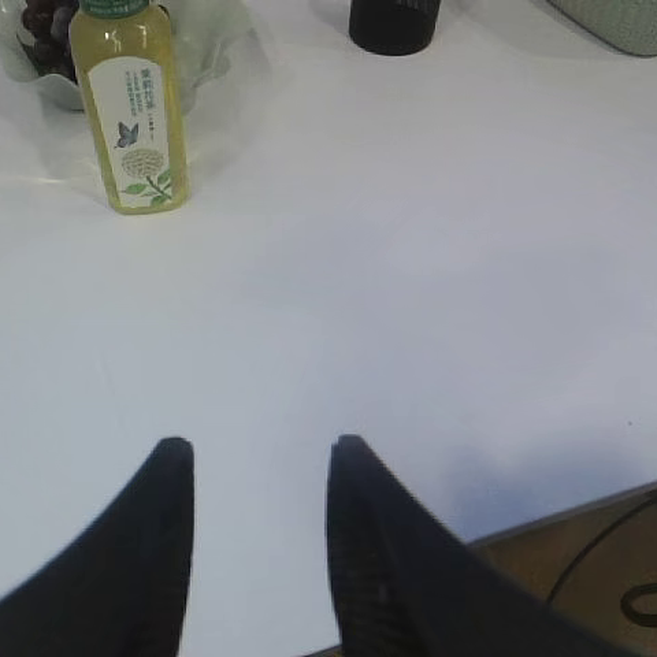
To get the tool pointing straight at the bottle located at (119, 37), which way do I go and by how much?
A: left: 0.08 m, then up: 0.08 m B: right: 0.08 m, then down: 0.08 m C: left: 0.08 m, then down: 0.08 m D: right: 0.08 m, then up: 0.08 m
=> A
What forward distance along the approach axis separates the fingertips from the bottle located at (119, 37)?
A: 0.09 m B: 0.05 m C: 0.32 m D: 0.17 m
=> C
